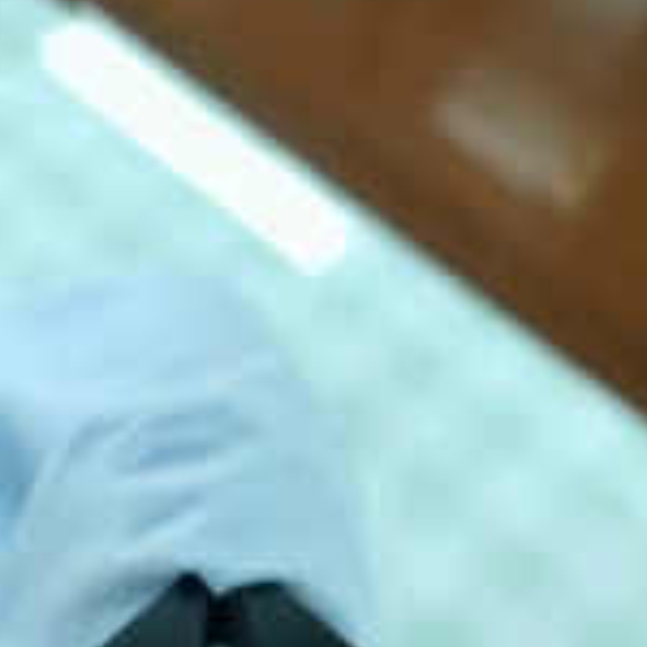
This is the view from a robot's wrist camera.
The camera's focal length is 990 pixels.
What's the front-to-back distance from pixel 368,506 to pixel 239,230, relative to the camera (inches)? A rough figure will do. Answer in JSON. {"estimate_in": 5}
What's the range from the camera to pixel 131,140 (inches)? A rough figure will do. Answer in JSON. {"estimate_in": 32}
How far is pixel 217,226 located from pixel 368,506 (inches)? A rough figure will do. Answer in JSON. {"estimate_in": 10}
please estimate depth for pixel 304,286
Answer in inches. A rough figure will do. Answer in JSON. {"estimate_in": 30}
